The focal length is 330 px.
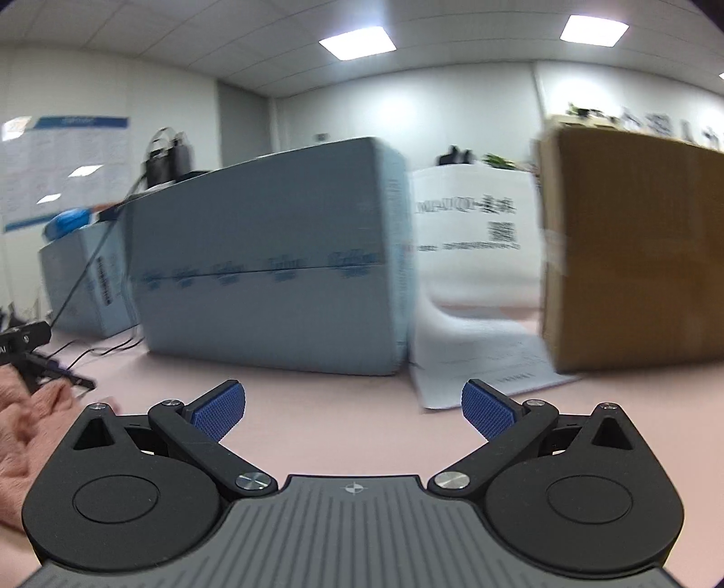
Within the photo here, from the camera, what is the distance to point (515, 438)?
70 millimetres

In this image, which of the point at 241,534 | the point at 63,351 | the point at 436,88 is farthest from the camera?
the point at 436,88

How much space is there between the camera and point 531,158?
3.211 m

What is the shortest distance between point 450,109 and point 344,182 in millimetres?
3930

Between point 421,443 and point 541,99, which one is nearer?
point 421,443

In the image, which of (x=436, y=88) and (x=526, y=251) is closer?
(x=526, y=251)

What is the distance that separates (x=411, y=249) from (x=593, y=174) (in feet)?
0.860

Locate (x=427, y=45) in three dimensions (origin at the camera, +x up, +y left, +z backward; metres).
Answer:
(2.727, -0.813, -2.755)

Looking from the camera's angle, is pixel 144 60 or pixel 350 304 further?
pixel 144 60

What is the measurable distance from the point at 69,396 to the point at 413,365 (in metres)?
0.496

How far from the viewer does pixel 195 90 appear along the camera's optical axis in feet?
9.028

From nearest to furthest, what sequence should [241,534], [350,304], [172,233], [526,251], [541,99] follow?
[241,534] → [350,304] → [172,233] → [526,251] → [541,99]

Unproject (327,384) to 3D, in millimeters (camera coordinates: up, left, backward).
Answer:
(-100, 29, -405)

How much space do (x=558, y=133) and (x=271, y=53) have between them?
11.541 ft

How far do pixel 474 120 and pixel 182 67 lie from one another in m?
3.264

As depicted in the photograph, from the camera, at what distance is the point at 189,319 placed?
0.483 m

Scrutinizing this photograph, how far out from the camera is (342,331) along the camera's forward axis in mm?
403

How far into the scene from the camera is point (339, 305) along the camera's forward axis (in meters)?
0.394

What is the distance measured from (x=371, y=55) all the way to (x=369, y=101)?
0.709 metres

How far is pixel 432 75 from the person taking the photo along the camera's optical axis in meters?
3.348

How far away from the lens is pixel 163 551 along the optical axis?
1.37 inches

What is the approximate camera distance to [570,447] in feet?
0.203

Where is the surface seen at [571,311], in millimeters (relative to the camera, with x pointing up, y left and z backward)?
(-10, -245, -319)
